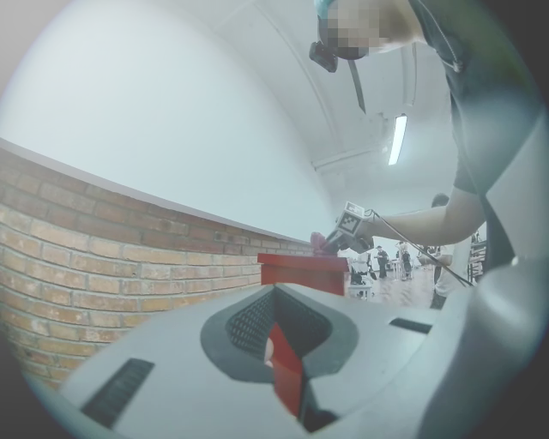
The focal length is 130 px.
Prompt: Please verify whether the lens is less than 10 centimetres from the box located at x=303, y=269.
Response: no

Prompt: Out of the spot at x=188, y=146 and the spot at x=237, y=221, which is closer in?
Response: the spot at x=188, y=146

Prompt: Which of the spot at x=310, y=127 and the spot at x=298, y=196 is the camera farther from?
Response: the spot at x=310, y=127

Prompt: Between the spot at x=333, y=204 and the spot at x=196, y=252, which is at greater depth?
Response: the spot at x=333, y=204

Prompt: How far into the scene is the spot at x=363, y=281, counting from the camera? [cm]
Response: 156.1 centimetres

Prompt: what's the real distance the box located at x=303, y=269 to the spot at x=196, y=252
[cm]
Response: 46.6 centimetres

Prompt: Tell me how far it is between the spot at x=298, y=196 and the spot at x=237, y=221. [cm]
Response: 85.1 centimetres

